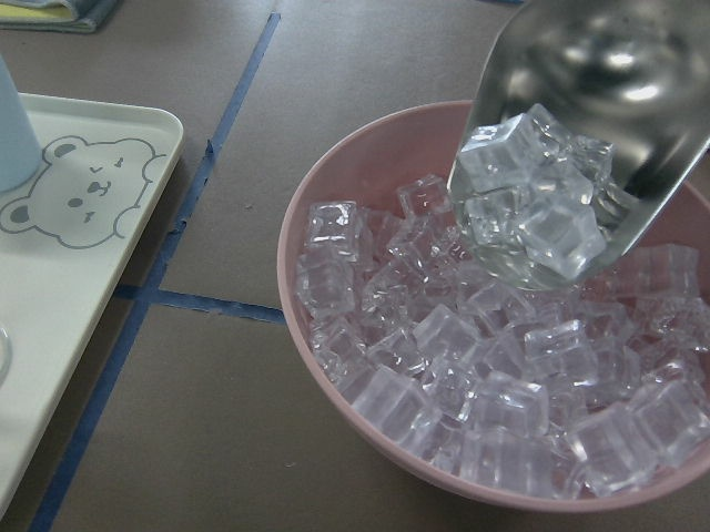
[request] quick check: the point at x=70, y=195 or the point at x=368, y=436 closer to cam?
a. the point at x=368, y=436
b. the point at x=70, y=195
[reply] a.
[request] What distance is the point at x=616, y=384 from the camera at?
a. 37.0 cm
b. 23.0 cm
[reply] b.
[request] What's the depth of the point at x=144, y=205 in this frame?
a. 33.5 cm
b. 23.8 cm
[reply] a.
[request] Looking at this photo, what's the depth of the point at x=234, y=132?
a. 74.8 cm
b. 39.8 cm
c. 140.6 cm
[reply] b.
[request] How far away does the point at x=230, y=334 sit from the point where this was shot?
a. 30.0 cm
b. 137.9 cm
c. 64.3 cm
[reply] a.
